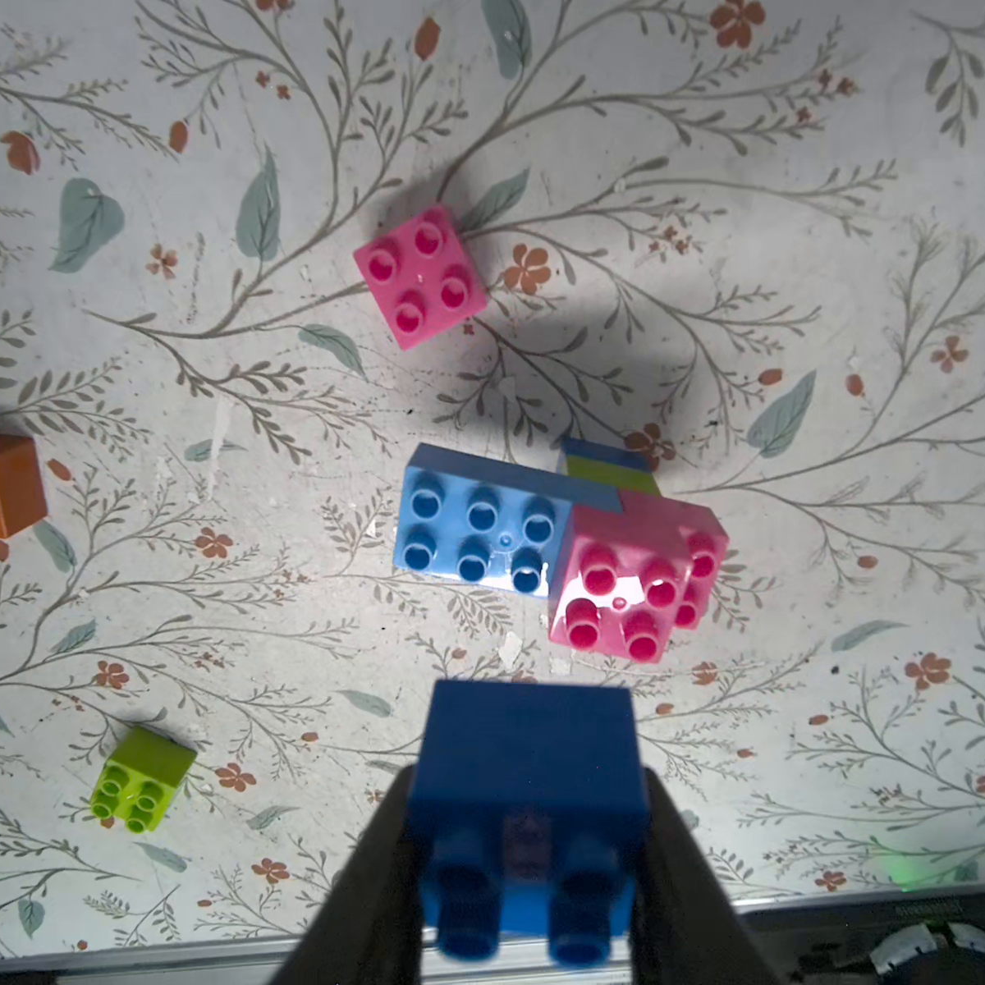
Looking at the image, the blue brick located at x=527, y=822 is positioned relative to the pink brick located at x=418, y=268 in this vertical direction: down.
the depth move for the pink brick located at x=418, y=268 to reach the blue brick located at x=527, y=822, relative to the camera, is closer
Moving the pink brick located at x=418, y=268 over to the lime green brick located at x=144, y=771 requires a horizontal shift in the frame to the left.
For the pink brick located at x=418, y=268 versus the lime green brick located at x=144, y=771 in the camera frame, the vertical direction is up.
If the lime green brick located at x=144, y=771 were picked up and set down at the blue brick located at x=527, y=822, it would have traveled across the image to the right.
